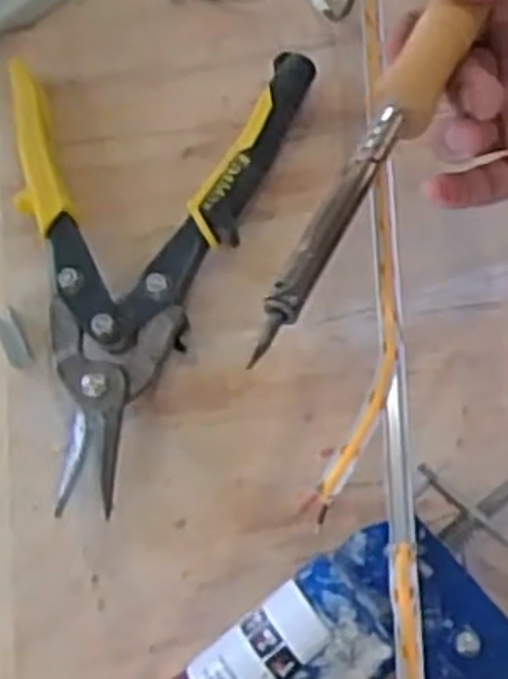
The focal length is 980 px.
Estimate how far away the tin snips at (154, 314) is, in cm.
47.2
